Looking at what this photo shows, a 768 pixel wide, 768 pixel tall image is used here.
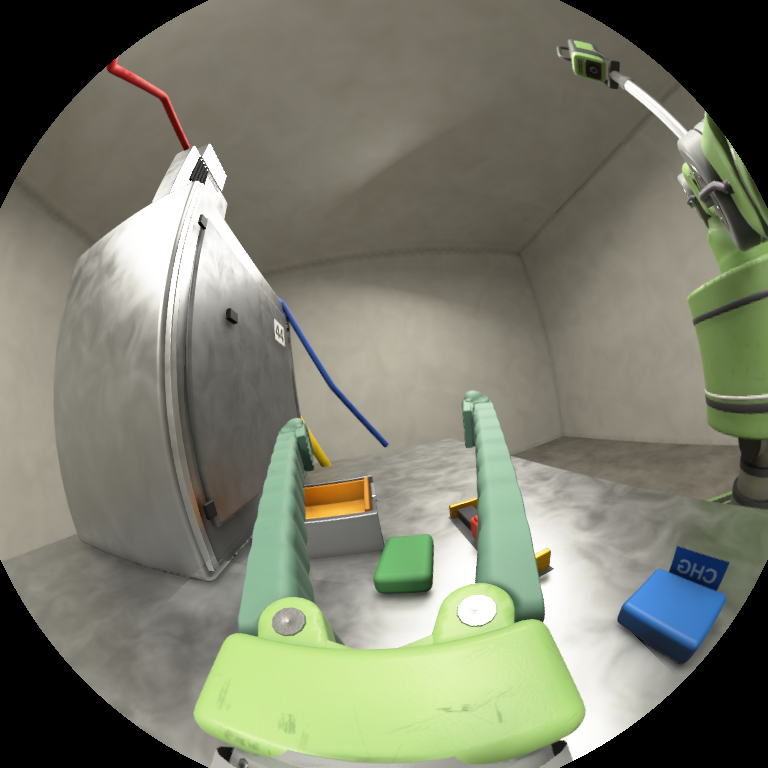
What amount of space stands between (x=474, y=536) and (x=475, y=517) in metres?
0.027

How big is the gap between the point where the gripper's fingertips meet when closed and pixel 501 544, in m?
0.173

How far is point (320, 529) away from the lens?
26.9 centimetres

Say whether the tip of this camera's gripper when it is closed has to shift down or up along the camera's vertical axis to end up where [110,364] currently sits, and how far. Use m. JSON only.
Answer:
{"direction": "up", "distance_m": 0.064}

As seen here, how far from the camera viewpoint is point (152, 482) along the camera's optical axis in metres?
0.188

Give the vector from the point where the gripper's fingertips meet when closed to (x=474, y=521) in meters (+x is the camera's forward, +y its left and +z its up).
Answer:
(0.016, -0.101, -0.117)

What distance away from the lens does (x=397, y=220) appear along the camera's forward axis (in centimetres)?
266.9

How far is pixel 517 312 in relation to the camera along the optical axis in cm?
348.4

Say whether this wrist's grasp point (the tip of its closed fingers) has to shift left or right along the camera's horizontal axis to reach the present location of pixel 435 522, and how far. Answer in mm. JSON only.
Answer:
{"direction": "right", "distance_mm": 73}

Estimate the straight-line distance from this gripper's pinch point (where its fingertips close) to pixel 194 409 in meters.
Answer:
0.232

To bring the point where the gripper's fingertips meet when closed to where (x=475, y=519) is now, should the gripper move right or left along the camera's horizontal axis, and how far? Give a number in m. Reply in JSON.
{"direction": "right", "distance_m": 0.100}

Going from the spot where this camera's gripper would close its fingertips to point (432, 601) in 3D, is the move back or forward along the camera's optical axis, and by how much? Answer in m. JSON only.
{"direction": "back", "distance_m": 0.068}

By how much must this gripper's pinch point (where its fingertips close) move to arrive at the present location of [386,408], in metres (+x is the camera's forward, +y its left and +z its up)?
(2.937, -0.030, -0.267)

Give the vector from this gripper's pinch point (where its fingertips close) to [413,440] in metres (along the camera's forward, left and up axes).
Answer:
(2.922, -0.372, -0.676)

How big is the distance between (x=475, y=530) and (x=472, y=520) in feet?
0.043

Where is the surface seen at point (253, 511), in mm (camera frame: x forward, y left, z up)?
(347, 217, -212)

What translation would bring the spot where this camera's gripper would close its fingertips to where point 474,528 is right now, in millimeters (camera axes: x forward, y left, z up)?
(13, -101, -125)

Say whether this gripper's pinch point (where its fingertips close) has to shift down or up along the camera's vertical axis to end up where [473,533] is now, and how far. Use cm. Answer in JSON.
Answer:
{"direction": "down", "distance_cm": 13.4}

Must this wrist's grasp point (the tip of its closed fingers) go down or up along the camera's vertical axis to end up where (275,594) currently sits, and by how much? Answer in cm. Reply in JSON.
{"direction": "down", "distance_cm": 2.3}
